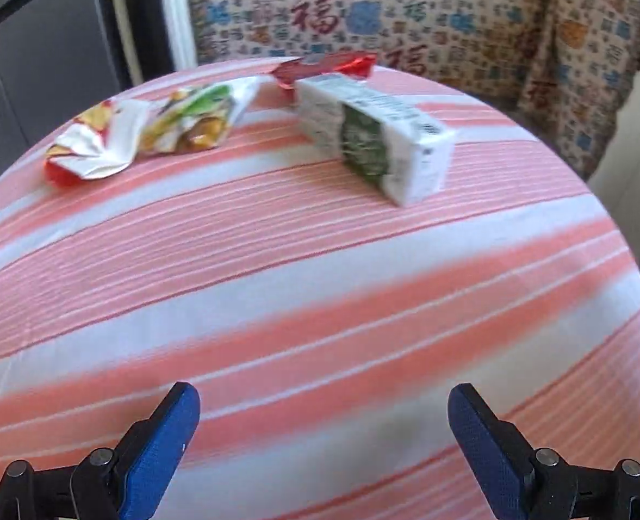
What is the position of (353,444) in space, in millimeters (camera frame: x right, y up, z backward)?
(12, -67, -109)

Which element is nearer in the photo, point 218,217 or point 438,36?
point 218,217

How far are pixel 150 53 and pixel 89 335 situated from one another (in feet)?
2.608

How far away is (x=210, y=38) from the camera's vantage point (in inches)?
26.73

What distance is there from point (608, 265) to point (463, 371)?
0.155 meters

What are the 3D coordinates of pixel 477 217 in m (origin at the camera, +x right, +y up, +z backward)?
(0.097, 0.028, -0.193)

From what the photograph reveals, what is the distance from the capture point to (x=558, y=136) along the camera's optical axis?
2.433ft

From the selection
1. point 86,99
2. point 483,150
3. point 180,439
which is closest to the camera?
point 180,439

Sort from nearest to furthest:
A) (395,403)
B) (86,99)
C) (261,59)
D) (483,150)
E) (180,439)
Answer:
(180,439), (395,403), (483,150), (261,59), (86,99)

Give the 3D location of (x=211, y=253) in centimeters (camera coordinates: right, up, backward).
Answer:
(-5.7, 0.4, -17.1)

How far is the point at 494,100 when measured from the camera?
33.65 inches

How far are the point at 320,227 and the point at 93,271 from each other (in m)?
0.135

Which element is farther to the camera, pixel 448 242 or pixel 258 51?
pixel 258 51

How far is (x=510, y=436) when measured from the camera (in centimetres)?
7.2

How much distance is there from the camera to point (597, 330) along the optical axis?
5.48 inches

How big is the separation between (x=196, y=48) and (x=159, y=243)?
77.2cm

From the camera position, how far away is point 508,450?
0.219ft

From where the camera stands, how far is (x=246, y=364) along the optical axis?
0.131 meters

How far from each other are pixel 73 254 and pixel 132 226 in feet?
0.151

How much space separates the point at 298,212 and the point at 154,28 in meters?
0.758

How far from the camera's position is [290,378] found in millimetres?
127

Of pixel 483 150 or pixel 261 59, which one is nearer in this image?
pixel 483 150

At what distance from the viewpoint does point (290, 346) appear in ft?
0.447
